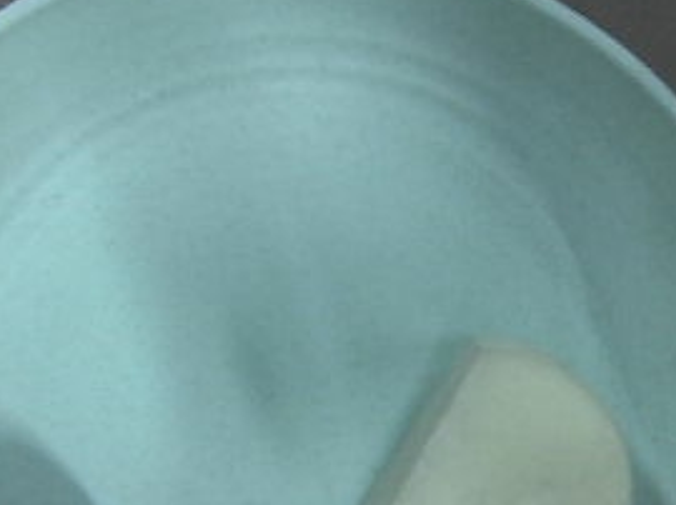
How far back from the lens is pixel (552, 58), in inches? 8.8
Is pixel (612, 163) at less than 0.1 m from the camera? No
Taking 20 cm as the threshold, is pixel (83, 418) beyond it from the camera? Yes
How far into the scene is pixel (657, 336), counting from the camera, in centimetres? 23.1
